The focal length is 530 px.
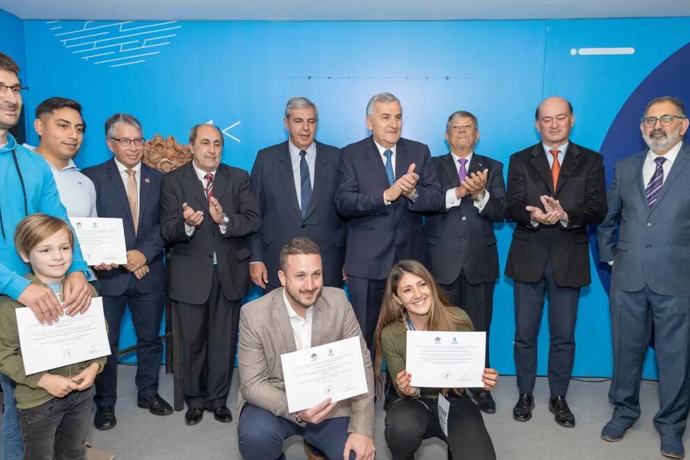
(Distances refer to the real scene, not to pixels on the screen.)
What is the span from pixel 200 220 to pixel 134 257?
56 centimetres

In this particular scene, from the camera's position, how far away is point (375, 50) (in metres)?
4.65

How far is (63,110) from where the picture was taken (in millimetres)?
3146

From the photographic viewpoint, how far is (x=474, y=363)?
2602 mm

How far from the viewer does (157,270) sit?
3.83 metres

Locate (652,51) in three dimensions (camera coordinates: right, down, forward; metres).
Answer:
(2.60, -1.51, 4.47)

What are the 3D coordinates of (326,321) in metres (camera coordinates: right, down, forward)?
(-0.10, 0.48, 2.79)

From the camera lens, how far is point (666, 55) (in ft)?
14.6

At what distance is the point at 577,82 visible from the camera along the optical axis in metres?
4.53

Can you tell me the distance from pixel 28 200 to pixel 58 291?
43cm

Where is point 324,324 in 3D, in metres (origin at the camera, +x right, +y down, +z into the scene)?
(-0.11, 0.50, 2.79)

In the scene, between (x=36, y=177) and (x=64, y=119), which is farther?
(x=64, y=119)

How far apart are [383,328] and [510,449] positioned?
1210mm

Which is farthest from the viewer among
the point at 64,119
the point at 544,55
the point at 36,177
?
the point at 544,55

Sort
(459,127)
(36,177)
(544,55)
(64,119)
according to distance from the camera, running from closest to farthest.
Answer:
(36,177) → (64,119) → (459,127) → (544,55)

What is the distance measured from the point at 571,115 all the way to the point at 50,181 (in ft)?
10.6

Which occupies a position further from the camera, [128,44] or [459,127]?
[128,44]

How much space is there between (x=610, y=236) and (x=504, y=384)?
1.57 m

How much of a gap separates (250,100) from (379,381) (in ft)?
9.22

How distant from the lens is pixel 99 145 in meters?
4.82

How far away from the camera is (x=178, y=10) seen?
4.40m

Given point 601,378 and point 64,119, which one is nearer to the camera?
point 64,119

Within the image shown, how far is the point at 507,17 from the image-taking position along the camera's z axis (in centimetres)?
448
